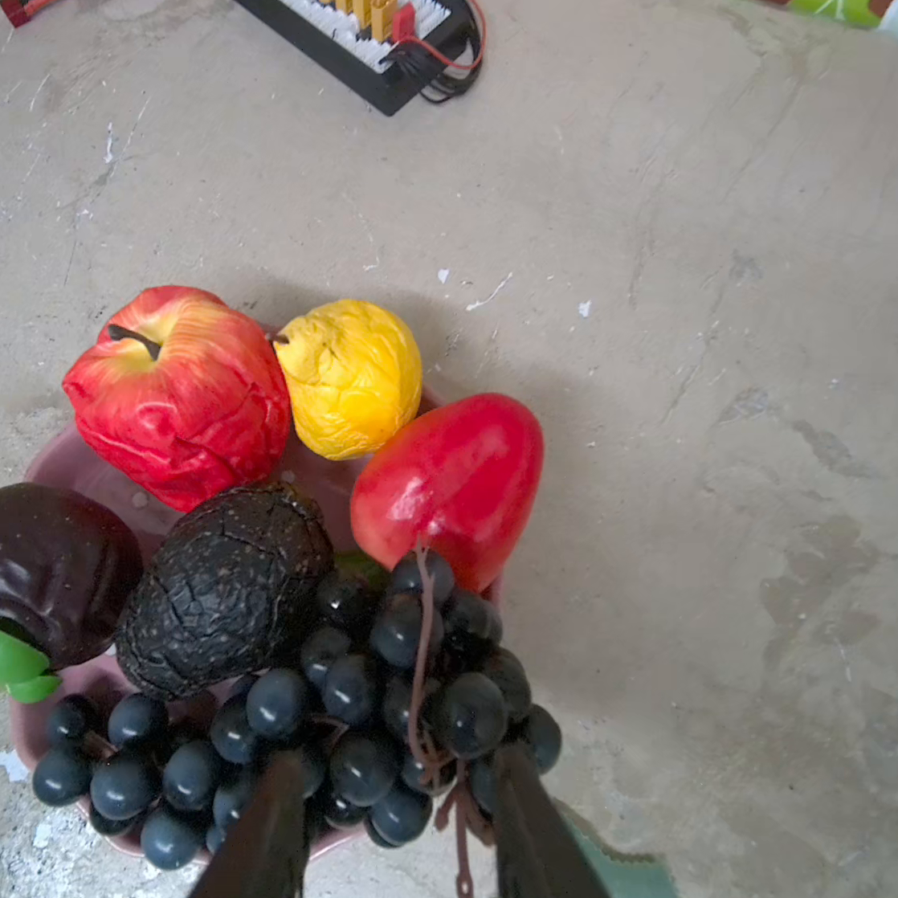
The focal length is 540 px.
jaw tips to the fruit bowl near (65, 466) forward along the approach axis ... 141 mm.
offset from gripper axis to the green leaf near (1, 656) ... Left 116 mm, then down 27 mm.
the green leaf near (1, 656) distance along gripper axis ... 57 mm.
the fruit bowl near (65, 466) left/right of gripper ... Left.
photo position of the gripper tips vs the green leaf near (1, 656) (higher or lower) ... Lower.
